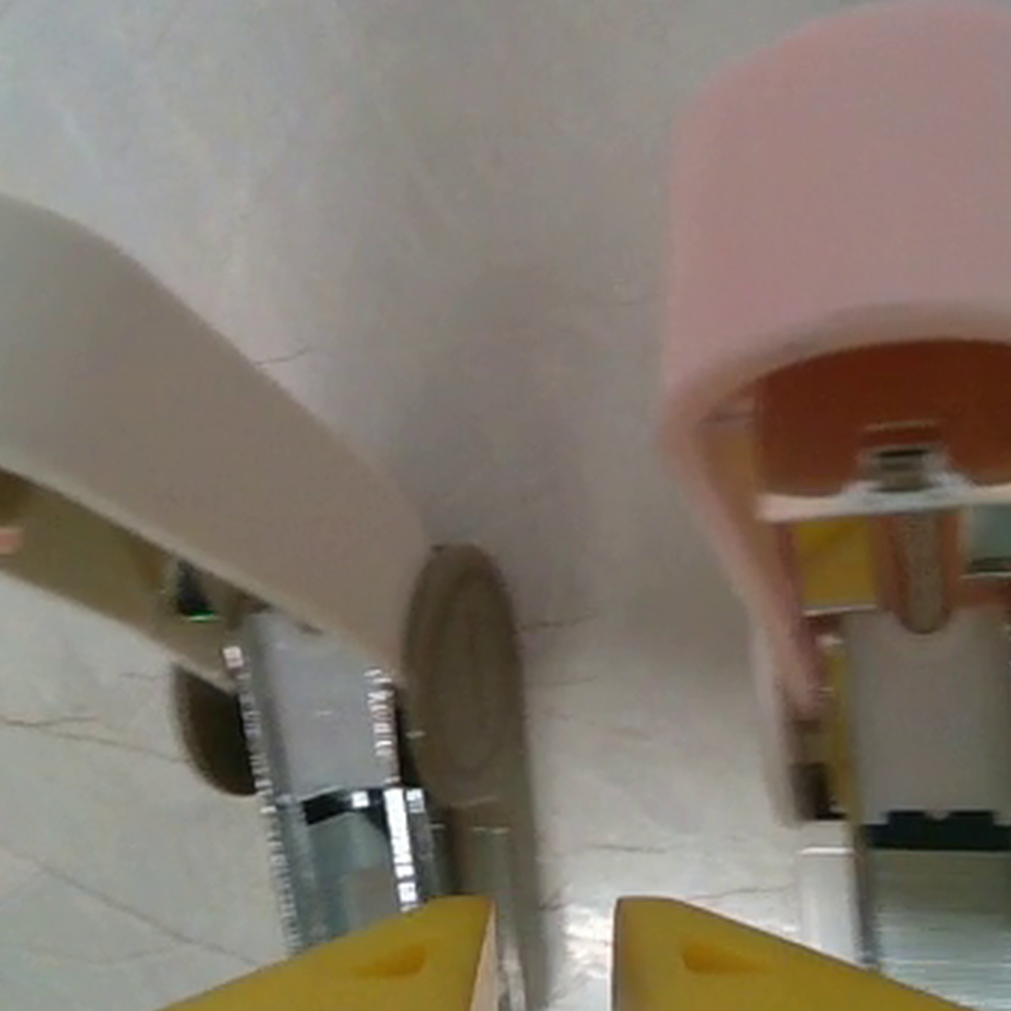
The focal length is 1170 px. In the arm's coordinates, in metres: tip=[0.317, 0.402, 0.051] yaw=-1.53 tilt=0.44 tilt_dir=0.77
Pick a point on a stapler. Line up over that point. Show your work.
Stapler: pixel (917, 250)
Going straight down, the gripper lands at: (648, 801)
Error right in the image ≈ 0.027 m
Error up in the image ≈ 0.051 m
Image right, in the arm's axes = (cos(yaw), sin(yaw)) = (cos(-1.53), sin(-1.53)) = (0.041, -0.999)
Image up, in the arm's axes = (-sin(yaw), cos(yaw)) = (0.999, 0.041)
Move = error right · image right + error up · image up = 0.027 · (0.041, -0.999) + 0.051 · (0.999, 0.041) = (0.052, -0.025) m
Target = tip + move = (0.317, 0.402) + (0.052, -0.025) = (0.369, 0.377) m
Length of the move = √(0.052² + (-0.025)²) = 0.058 m
Lined up already (within 0.02 m)? 0.058 ≥ 0.02, so no
